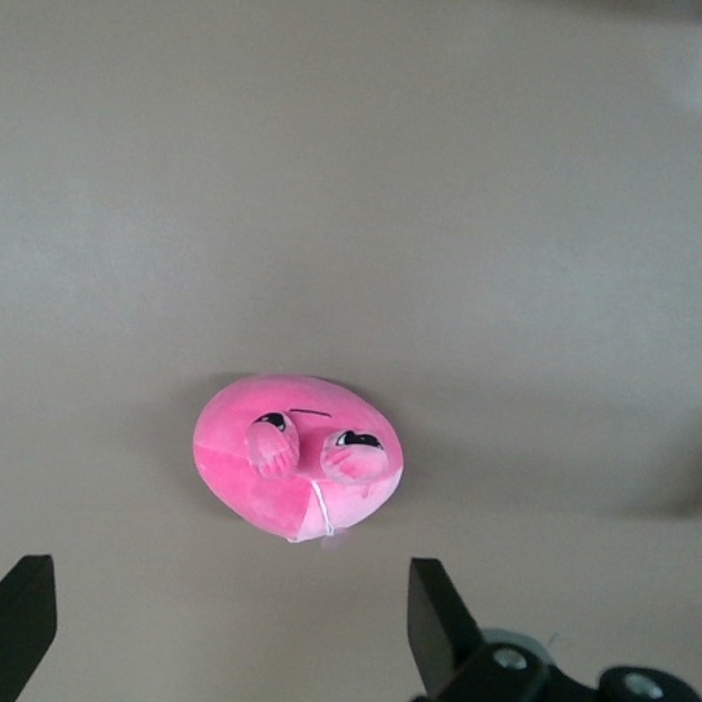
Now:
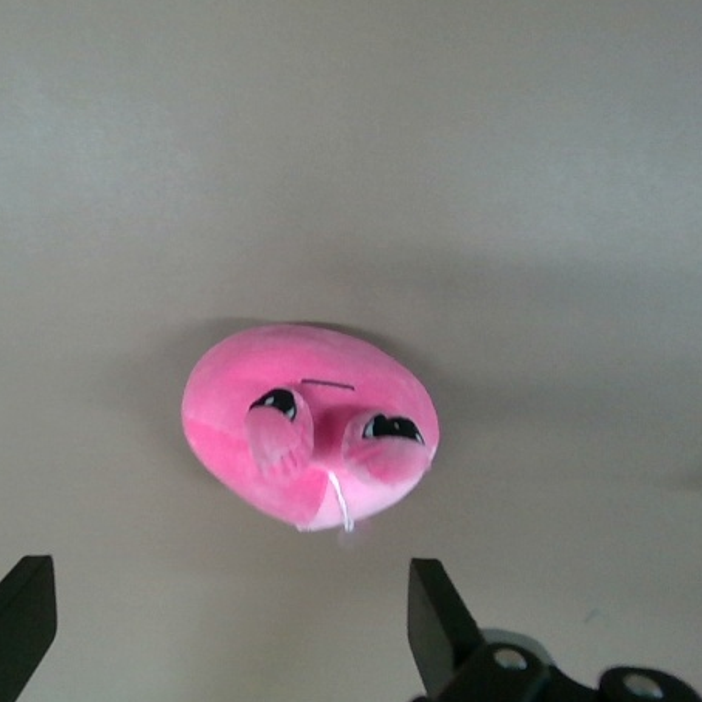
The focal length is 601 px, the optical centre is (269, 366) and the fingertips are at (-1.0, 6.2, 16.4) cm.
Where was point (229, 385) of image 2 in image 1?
[232, 416]
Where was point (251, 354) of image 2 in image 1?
[249, 392]
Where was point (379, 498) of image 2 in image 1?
[354, 506]
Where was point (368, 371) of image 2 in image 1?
[342, 404]
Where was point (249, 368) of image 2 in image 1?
[248, 402]
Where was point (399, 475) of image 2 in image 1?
[369, 477]
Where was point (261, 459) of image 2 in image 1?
[258, 460]
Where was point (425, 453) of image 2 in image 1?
[391, 468]
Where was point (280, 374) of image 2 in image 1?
[273, 405]
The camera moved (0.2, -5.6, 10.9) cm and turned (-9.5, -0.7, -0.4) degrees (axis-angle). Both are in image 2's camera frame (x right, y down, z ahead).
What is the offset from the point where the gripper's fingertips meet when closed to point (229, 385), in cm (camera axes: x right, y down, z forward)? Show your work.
Same point in image 1: (232, 416)
Lens distortion: small
With the camera's turn undone = (232, 416) rotated by (9.5, 0.7, 0.4) degrees = (239, 316)
Disparity in y = 316 − 385 = -69 px
Pixels from centre = 316 − 366 = -50 px
Depth = (focal length × move down − pixels from centre × move ahead) / disparity = (601 × (-5.6) − (-50) × 10.9) / (-69) = (-3365.6 − (-545)) / (-69) = -2820.6 / (-69) = 40.9 cm
Right of the camera = (x − centre x) × depth / focal length = (229 − 269) × 40.9 / 601 = -2.7 cm
Down from the camera = (y − centre y) × depth / focal length = (385 − 366) × 40.9 / 601 = 1.3 cm
From the fingertips = (right, down, depth) − fingertips = (-2.7, 1.3, 40.9) − (-1.0, 6.2, 16.4) = (-1.7, -4.9, 24.5) cm
Between the fingers? no
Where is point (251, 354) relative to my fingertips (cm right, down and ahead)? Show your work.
Same point in image 1: (249, 392)
Lens distortion: small
With the camera's turn undone = (249, 392) rotated by (9.5, 0.7, 0.4) degrees = (256, 292)
Disparity in y = 292 − 354 = -62 px
Pixels from centre = 292 − 366 = -74 px
Depth = (focal length × move down − pixels from centre × move ahead) / disparity = (601 × (-5.6) − (-74) × 10.9) / (-62) = (-3365.6 − (-806.6)) / (-62) = -2559 / (-62) = 41.3 cm
Right of the camera = (x − centre x) × depth / focal length = (251 − 269) × 41.3 / 601 = -1.2 cm
Down from the camera = (y − centre y) × depth / focal length = (354 − 366) × 41.3 / 601 = -0.8 cm
From the fingertips = (right, down, depth) − fingertips = (-1.2, -0.8, 41.3) − (-1.0, 6.2, 16.4) = (-0.2, -7.0, 24.9) cm
Between the fingers? no
